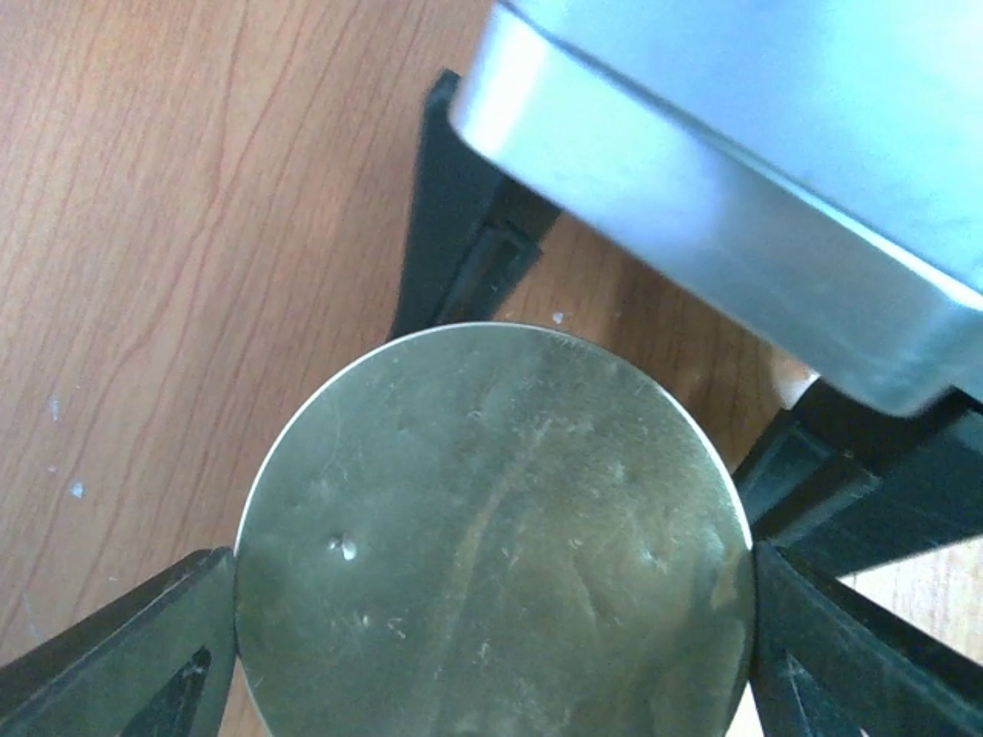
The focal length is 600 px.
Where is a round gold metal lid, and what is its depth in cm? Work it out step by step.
Position in the image: (496, 541)
Edge pixels: (240, 529), (747, 529)
Span in pixels = 747 - 240 = 507 px
Physical span ≈ 8.0 cm
Depth = focal length * physical span / span in pixels = 600 * 8.0 / 507 = 9.5 cm
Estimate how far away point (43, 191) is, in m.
0.181
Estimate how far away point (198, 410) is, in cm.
16.8
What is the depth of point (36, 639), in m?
0.157
